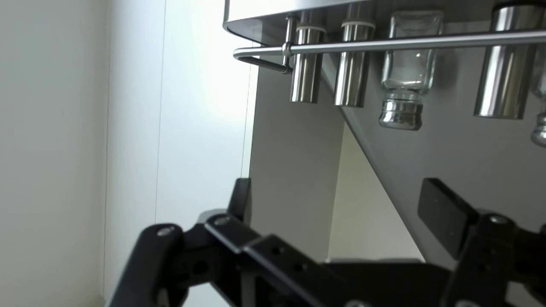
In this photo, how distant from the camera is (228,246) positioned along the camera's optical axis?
10.2 centimetres

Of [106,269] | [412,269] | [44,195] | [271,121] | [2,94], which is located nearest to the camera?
[412,269]

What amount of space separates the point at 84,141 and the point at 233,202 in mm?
950

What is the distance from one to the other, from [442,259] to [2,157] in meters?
0.97

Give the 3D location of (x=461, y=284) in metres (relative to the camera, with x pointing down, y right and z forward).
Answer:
(0.032, 0.045, 0.076)

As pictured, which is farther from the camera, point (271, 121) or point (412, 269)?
point (271, 121)

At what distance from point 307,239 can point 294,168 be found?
0.630 feet

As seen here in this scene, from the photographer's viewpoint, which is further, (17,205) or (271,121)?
(17,205)

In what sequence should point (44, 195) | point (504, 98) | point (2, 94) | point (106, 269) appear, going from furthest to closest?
point (106, 269), point (44, 195), point (2, 94), point (504, 98)

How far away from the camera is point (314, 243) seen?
752 millimetres

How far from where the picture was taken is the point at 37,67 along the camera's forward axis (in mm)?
800

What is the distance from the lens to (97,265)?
1001 mm

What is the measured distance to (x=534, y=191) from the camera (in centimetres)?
30.9

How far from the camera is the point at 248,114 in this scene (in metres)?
0.55

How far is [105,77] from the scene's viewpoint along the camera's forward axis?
3.035ft

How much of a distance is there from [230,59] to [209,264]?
0.51m

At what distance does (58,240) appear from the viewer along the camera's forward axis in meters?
0.91

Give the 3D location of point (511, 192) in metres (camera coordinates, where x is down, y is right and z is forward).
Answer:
(0.040, 0.243, 0.322)

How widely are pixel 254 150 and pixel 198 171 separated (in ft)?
0.53

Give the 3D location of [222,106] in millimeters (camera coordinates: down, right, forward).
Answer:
(-91, -101, 592)

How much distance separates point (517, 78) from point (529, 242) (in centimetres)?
16.6

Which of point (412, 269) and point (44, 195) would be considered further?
point (44, 195)

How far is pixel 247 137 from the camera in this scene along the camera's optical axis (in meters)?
0.55
